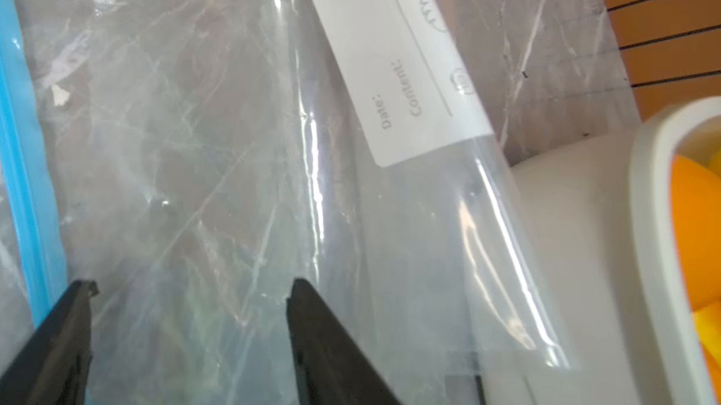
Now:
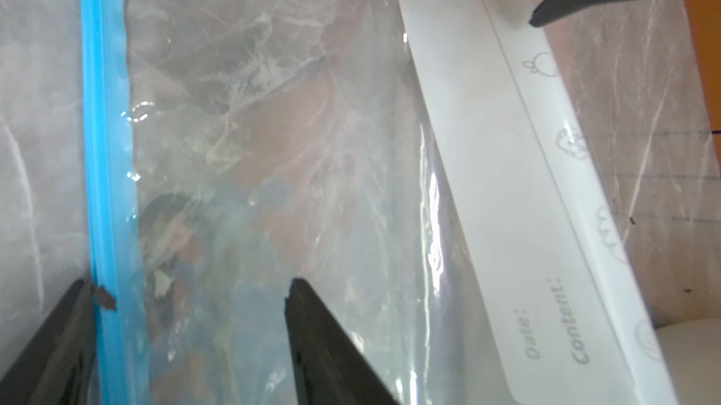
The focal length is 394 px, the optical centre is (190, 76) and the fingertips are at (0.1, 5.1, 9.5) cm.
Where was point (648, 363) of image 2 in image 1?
[461, 96]
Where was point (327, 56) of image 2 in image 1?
out of view
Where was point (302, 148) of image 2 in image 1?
out of view
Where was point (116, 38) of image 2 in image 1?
out of view
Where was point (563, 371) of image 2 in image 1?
[406, 127]
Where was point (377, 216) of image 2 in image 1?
[263, 56]
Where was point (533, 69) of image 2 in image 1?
out of view
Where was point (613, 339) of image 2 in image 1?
[436, 90]
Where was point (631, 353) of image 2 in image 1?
[448, 93]
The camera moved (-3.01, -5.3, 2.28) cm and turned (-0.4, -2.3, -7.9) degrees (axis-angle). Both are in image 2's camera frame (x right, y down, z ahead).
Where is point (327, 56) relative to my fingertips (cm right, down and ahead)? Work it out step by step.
In image 1: out of view, so can't triangulate
Depth ≈ 14.9 cm
Right of the camera = (x - centre x) · depth / focal length = (327 - 190) · 14.9 / 394 = 5.2 cm
Down from the camera = (y - centre y) · depth / focal length = (56 - 76) · 14.9 / 394 = -0.8 cm
From the fingertips = (right, down, depth) - fingertips = (5.2, -0.8, 14.9) - (0.1, 5.1, 9.5) = (5.1, -5.9, 5.4) cm
Between the fingers? no
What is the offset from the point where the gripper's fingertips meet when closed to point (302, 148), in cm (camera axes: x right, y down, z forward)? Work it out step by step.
In image 1: out of view, so can't triangulate
Depth ≈ 13.6 cm
Right of the camera ≈ 3.9 cm
Down from the camera ≈ 2.3 cm
From the fingertips = (right, down, depth) - fingertips = (3.9, 2.3, 13.6) - (0.1, 5.1, 9.5) = (3.8, -2.8, 4.1) cm
Between the fingers? no
